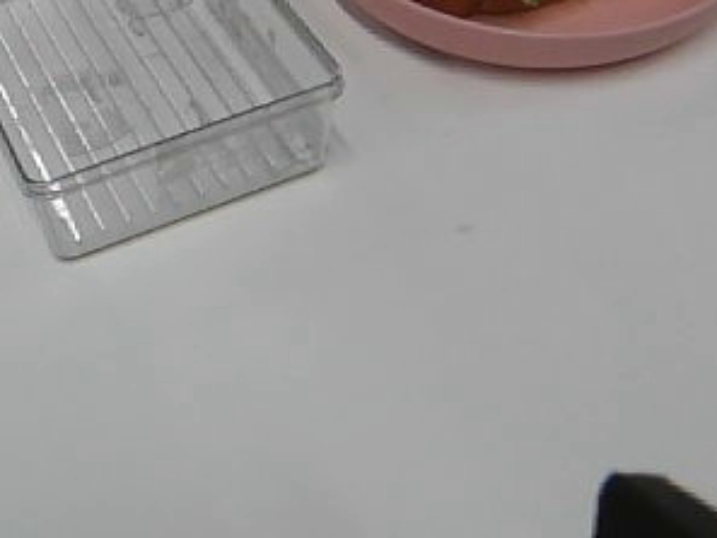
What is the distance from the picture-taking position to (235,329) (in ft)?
1.47

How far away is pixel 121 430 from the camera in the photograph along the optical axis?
416mm

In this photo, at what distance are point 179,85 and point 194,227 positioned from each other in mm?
87

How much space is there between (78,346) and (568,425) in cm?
17.8

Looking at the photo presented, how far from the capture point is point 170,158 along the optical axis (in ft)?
1.49

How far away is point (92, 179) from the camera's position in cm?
43.3

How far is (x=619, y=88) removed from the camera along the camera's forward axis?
0.54 metres

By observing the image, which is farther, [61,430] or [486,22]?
[486,22]

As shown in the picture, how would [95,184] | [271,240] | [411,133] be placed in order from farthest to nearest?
[411,133]
[271,240]
[95,184]

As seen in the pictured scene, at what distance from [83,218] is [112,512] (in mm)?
121

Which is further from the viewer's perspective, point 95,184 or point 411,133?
point 411,133

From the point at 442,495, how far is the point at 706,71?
249mm

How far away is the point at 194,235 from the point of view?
0.48m

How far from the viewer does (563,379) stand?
0.44m

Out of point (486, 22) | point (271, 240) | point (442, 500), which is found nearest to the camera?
point (442, 500)

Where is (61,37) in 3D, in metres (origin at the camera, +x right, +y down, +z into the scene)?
(-0.141, -0.111, 0.553)

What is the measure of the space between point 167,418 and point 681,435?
0.578 ft

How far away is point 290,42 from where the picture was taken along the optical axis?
19.54 inches

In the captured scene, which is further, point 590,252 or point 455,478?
point 590,252

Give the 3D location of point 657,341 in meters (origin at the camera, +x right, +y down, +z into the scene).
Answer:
(0.107, 0.026, 0.454)

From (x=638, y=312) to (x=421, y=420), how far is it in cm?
9.6

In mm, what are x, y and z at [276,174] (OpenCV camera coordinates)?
(-34, -39, 493)

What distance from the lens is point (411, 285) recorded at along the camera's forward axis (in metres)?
0.47
